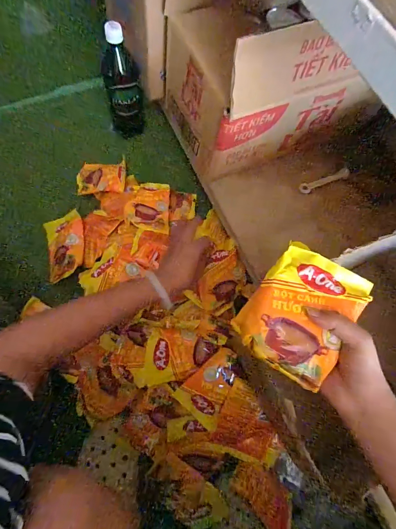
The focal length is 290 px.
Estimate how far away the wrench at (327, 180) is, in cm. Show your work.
Edges: (299, 190), (349, 171)
Physical size parallel to the image plane ≈ 10.8 cm
Size in pixels = √((349 - 299)² + (190 - 171)²) = 53 px
Distance from the camera = focal length · physical size / size in pixels = 290 · 10.8 / 53 = 59.1 cm
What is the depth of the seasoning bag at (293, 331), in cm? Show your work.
Edges: (336, 262), (269, 365)
Physical size parallel to the image plane ≈ 12.6 cm
Size in pixels = √((336 - 269)² + (365 - 262)²) = 123 px
Distance from the camera = focal length · physical size / size in pixels = 290 · 12.6 / 123 = 29.7 cm
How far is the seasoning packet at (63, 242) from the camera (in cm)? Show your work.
Edges: (75, 209), (52, 283)
Physical size parallel to the image plane ≈ 16.1 cm
Size in pixels = √((75 - 52)² + (283 - 209)²) = 77 px
Distance from the camera = focal length · physical size / size in pixels = 290 · 16.1 / 77 = 60.6 cm
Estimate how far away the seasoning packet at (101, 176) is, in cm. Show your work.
Edges: (76, 176), (125, 176)
Physical size parallel to the image plane ≈ 11.5 cm
Size in pixels = 125 - 76 = 49 px
Distance from the camera = focal length · physical size / size in pixels = 290 · 11.5 / 49 = 68.1 cm
